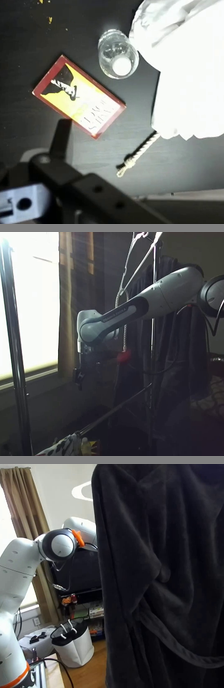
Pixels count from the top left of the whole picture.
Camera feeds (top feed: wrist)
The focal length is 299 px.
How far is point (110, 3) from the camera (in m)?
0.60
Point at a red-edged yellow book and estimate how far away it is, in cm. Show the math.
Pixel: (78, 98)
Edges: (46, 73), (111, 124)
Apparent span = sqrt((111 - 46)^2 + (124 - 73)^2) = 83 px
Real span: about 18.4 cm
Distance from the camera = focal length * real span / apparent span = 299 * 18.4 / 83 = 66.3 cm
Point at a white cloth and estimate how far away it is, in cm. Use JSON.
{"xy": [201, 69], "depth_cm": 58.7}
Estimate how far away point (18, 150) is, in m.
0.71
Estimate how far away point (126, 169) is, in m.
0.72
